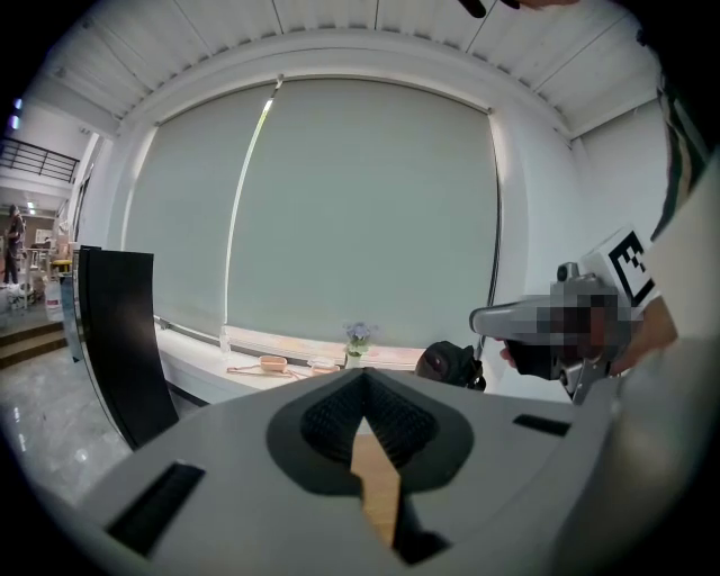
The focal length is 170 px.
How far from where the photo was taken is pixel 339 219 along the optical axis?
90.0cm

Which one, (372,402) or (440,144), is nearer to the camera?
(372,402)

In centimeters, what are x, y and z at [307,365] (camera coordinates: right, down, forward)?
(-35.8, 52.0, 103.6)

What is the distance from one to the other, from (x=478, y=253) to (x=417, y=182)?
0.591 m

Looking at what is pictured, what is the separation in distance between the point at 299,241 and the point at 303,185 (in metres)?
0.339

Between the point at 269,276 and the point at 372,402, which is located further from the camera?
the point at 269,276

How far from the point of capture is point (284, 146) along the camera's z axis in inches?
33.03

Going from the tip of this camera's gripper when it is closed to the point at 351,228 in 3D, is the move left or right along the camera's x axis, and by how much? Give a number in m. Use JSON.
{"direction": "left", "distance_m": 0.064}

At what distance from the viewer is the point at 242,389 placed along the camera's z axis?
2.435ft

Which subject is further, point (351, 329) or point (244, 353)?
point (244, 353)

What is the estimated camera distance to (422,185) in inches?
35.48

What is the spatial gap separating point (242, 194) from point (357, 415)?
1259 millimetres

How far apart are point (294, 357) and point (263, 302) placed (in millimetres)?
420

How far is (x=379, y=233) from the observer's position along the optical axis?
3.010 ft

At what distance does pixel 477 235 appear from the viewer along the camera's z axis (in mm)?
952

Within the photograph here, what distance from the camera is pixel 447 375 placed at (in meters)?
0.733

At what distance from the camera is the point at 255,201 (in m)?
0.868

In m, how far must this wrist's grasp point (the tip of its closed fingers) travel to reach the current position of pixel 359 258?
0.843

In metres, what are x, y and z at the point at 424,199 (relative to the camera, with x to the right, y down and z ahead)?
(0.374, -0.518, 0.911)

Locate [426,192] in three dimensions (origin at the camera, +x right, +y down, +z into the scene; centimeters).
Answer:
(39.1, -56.4, 90.7)

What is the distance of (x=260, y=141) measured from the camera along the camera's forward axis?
32.47 inches

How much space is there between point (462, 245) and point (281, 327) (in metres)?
1.215

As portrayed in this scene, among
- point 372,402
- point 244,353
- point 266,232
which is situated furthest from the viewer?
point 244,353

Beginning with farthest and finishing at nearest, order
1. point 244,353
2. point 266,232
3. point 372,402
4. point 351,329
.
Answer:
point 244,353, point 266,232, point 351,329, point 372,402

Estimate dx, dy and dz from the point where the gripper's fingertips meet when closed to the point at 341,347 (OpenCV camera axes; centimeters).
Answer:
(-12.9, 30.6, 86.0)

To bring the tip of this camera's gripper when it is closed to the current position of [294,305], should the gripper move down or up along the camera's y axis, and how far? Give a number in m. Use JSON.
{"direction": "down", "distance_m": 0.055}

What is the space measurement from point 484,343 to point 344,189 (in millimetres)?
1371
